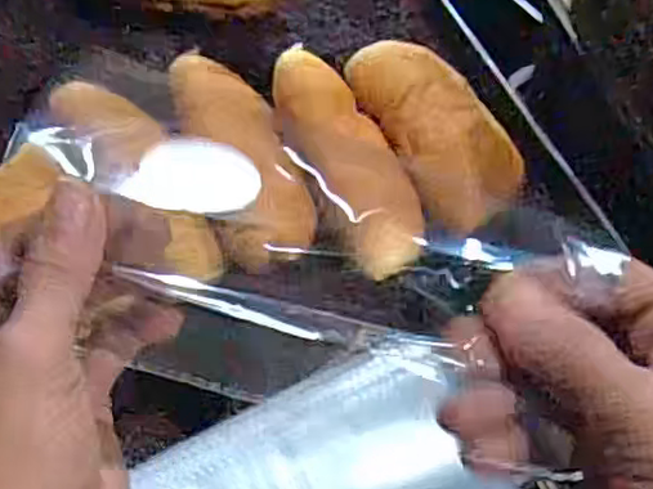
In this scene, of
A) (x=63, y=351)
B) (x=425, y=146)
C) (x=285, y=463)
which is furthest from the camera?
(x=425, y=146)

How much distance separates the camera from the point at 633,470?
0.230 meters

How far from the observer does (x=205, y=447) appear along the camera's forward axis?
417mm

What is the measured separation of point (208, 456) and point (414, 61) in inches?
10.91

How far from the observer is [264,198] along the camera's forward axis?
49.5 centimetres

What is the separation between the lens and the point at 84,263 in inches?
9.66

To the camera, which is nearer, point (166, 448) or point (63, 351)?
point (63, 351)

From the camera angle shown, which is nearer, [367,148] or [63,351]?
[63,351]

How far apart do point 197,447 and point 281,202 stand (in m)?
0.157

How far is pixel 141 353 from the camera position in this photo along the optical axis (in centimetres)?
42.5

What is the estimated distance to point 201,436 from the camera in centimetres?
42.1

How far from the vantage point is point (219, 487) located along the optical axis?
402 millimetres

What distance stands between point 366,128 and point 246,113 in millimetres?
75

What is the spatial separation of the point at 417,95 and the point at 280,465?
244mm

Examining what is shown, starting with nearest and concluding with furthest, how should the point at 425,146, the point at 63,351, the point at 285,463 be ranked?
the point at 63,351, the point at 285,463, the point at 425,146

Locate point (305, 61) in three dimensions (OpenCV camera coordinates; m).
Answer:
(-0.013, -0.112, 0.509)

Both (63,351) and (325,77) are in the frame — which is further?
(325,77)

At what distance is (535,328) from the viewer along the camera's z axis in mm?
248

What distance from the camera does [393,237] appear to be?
1.630 feet

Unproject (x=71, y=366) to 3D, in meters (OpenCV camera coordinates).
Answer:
(-0.075, 0.036, 0.236)

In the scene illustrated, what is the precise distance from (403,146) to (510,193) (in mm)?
74

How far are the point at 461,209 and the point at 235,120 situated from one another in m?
0.147

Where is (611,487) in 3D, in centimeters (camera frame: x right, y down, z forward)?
(8.1, 7.0, 23.8)
